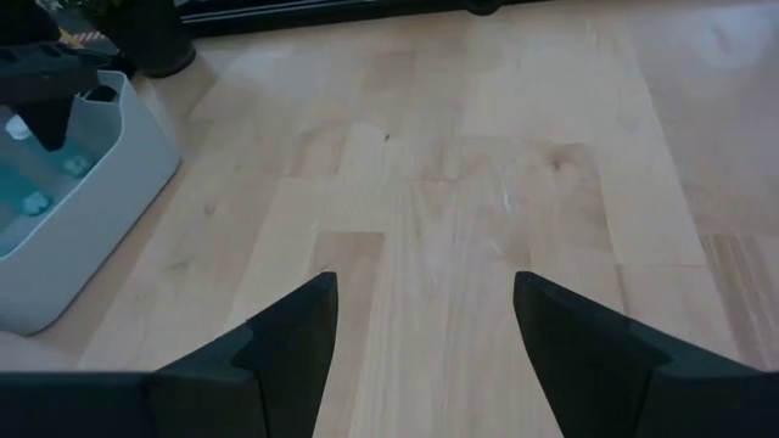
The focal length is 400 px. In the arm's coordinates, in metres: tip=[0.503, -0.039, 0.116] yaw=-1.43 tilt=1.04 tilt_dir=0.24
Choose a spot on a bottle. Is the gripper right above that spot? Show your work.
Bottle: at (71, 159)
Going straight down, the gripper lands at: (451, 402)
Gap right in the picture ~ -0.321 m
Gap up in the picture ~ 0.212 m
Picture right, in the arm's axes = (cos(yaw), sin(yaw)) = (cos(-1.43), sin(-1.43)) = (0.140, -0.990)
Picture up, in the arm's axes = (-sin(yaw), cos(yaw)) = (0.990, 0.140)
Move = gap right * picture right + gap up * picture up = -0.321 * (0.140, -0.990) + 0.212 * (0.990, 0.140) = (0.165, 0.347) m
Goal = tip + move = (0.503, -0.039) + (0.165, 0.347) = (0.668, 0.308) m
Length of the move = sqrt(0.165**2 + 0.347**2) = 0.384 m
Lined up (within 0.02 m)? 0.384 >= 0.02, so no
